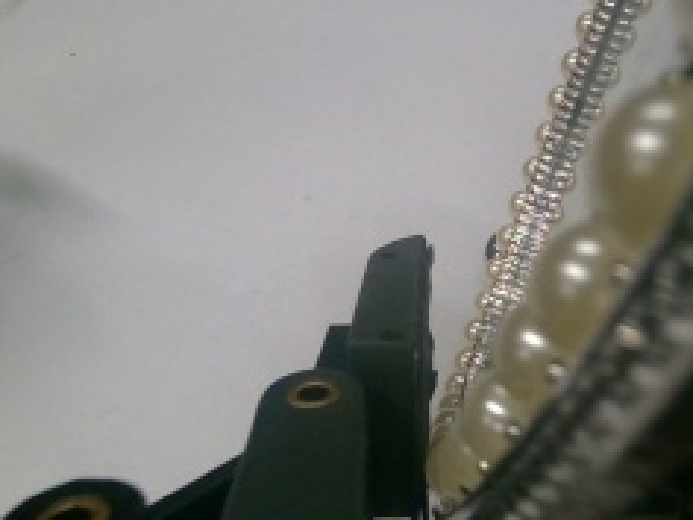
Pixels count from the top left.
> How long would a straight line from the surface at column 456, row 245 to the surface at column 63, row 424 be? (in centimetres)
~11 centimetres
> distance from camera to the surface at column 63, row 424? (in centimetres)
~17 centimetres
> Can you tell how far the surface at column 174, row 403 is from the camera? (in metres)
~0.16 metres
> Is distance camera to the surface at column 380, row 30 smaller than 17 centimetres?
no
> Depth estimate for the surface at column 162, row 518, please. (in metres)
~0.06 metres
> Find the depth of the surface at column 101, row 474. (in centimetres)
~16 centimetres
